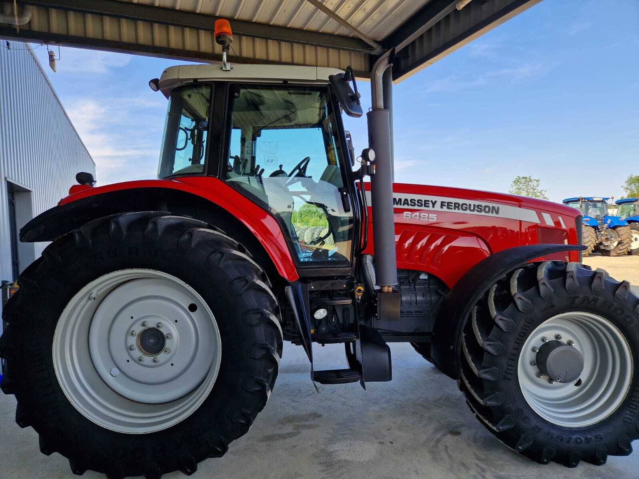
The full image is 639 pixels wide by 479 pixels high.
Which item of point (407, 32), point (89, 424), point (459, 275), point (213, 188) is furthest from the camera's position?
point (407, 32)

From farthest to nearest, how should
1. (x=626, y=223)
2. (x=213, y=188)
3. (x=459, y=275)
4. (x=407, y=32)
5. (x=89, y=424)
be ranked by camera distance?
(x=626, y=223), (x=407, y=32), (x=459, y=275), (x=213, y=188), (x=89, y=424)

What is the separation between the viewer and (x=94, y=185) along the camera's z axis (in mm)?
3996

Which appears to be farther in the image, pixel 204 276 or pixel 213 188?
pixel 213 188

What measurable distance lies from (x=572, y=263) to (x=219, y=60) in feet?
15.4

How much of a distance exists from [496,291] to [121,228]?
6.58 ft

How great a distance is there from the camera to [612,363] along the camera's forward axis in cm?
230

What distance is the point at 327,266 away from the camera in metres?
2.40

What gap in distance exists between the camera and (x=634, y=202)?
17672 millimetres

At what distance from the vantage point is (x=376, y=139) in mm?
2320

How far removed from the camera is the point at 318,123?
2445 millimetres

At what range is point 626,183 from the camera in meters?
44.8

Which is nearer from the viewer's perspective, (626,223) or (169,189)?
(169,189)

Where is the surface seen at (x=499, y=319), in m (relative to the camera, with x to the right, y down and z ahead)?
(0.94, 0.42, 2.13)

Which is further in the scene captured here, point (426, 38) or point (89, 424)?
point (426, 38)

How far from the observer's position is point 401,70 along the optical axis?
5.93 m

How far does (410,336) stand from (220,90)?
192 centimetres

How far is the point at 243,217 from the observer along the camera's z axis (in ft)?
7.22

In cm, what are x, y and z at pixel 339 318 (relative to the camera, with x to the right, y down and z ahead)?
(12, 47, 245)

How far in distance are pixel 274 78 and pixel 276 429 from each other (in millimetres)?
2086

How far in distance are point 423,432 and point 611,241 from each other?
15404 mm

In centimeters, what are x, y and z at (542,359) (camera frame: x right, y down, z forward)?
(122, 66, 224)

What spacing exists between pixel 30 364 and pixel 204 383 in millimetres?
793
